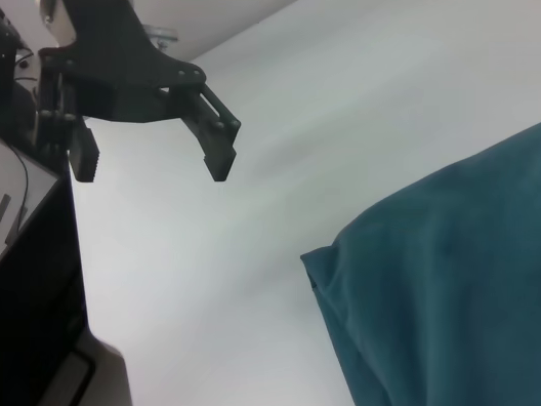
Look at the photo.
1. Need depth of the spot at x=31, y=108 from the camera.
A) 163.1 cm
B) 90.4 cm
A
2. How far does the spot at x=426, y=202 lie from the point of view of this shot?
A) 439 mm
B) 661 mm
A
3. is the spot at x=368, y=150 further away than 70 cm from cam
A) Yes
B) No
B
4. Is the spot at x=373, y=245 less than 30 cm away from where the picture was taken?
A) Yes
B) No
B
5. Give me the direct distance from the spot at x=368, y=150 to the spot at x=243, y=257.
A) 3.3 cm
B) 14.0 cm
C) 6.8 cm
B
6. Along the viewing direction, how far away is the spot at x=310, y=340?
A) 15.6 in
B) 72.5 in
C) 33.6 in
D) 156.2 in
A
